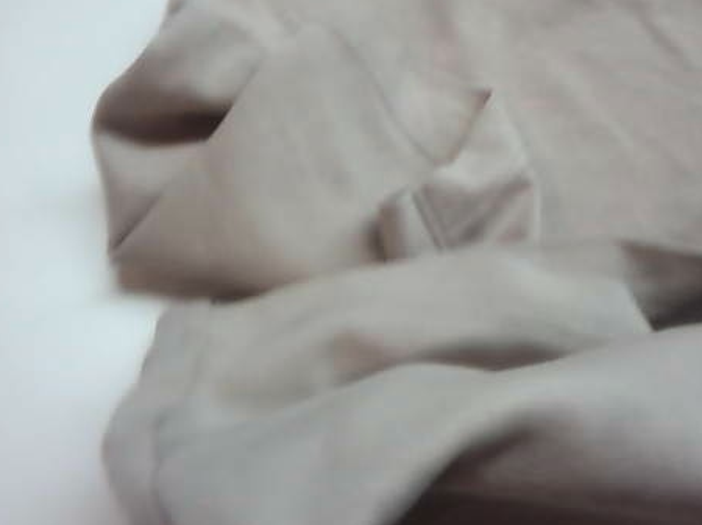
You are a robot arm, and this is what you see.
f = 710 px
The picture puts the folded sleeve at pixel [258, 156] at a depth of 230 mm.
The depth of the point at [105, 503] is 221 mm.
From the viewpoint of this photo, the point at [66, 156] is 257 mm away.
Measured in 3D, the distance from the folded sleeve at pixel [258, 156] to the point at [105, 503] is 115 mm.
